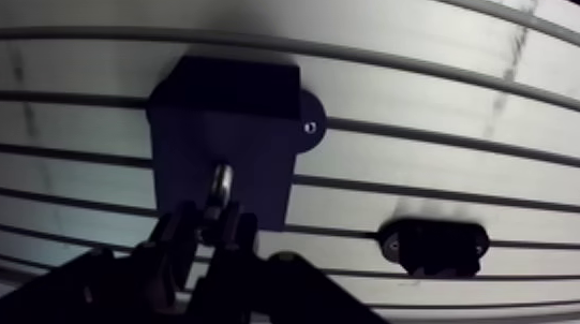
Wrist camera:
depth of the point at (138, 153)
28.8 centimetres.

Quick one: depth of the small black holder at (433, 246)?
31.7 centimetres.

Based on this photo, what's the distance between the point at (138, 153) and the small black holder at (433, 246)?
24.2 centimetres.

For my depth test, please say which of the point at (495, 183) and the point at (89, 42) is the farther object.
The point at (495, 183).

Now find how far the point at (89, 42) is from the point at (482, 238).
34.4 centimetres.

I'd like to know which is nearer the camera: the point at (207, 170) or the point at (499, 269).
The point at (207, 170).

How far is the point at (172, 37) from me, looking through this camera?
24.4 centimetres.

